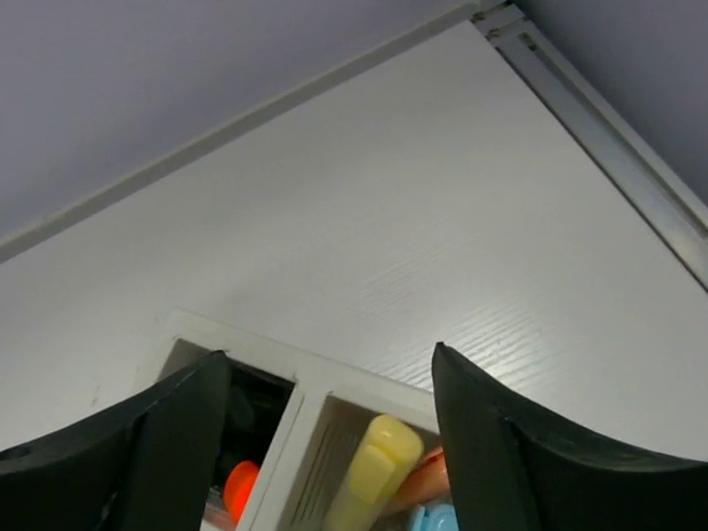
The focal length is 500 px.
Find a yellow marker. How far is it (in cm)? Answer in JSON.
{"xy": [390, 449], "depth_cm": 20.1}
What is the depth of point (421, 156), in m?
0.430
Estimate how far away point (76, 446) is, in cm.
7.8
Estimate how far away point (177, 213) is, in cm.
46.9
